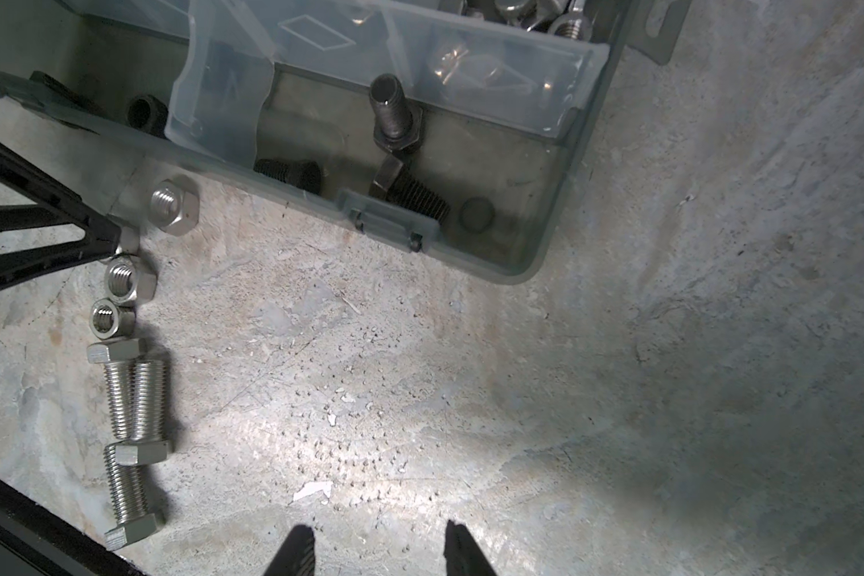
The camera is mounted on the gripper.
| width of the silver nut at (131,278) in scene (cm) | 2.8 |
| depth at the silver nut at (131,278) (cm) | 21.7 |
